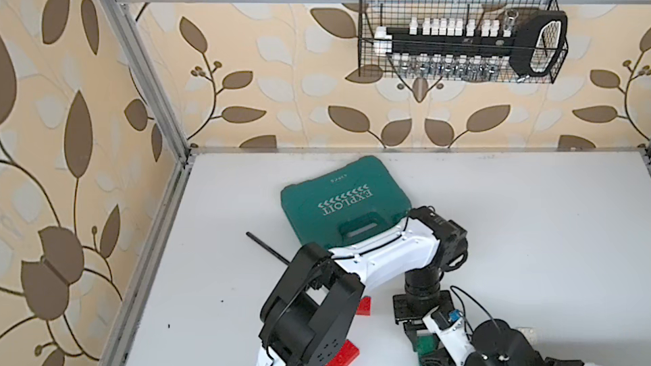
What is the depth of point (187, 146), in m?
1.26
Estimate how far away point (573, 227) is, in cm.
109.2
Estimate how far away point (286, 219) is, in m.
1.07
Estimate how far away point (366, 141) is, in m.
1.24
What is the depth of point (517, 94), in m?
1.13
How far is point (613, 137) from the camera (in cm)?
123.1
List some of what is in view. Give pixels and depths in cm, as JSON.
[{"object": "black allen key", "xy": [283, 258], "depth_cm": 103.5}, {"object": "green plastic tool case", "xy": [350, 203], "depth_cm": 106.5}]
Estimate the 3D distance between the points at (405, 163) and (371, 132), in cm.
11.3
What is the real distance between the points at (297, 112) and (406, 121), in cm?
26.2
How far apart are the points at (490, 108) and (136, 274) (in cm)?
87.4
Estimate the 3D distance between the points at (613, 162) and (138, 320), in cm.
111.7
